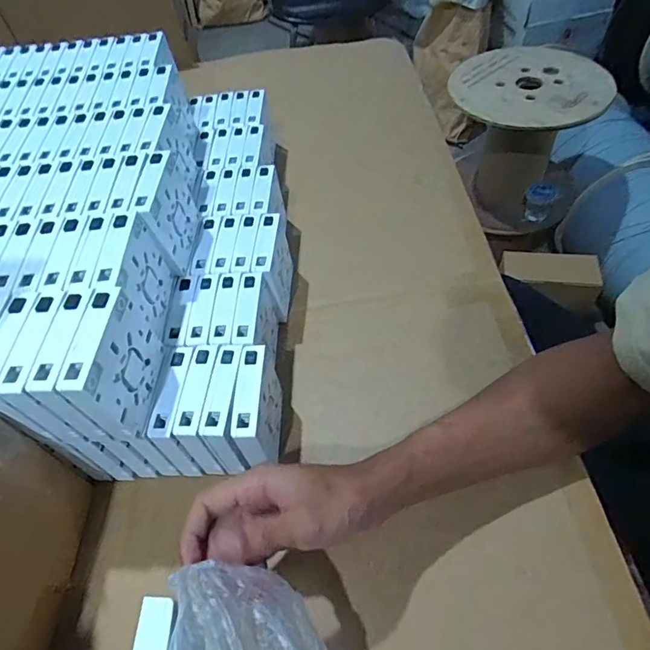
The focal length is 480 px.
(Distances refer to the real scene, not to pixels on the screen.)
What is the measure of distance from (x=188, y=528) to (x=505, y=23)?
1.967 metres

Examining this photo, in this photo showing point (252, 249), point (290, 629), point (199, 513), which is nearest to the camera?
point (290, 629)

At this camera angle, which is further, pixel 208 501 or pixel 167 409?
pixel 167 409

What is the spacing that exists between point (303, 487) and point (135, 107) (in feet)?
1.423

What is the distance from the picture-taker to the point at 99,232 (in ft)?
1.292

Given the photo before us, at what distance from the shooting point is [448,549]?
38.0 centimetres

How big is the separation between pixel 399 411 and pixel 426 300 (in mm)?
135

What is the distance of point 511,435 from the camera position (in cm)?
36.6

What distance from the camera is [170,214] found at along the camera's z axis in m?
0.449

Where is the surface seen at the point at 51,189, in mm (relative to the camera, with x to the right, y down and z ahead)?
(-252, -124, 439)

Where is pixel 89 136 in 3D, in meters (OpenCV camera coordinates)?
(-0.240, -0.193, 0.486)

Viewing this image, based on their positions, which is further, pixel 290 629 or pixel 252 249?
pixel 252 249

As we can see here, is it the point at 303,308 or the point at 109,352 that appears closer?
the point at 109,352

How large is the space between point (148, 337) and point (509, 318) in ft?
1.157

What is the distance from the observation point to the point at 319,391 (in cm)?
48.0

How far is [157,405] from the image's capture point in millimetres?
391

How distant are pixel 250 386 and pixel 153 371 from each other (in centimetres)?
8.3

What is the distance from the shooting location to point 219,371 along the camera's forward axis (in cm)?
40.3

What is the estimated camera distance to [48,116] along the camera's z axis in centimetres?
51.7

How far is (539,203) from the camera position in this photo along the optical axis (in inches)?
44.99

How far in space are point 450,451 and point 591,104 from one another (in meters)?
0.943

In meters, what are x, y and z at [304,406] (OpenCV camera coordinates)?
(-0.021, 0.080, 0.469)

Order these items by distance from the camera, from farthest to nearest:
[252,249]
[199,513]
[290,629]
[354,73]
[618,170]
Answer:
[618,170] > [354,73] > [252,249] > [199,513] > [290,629]
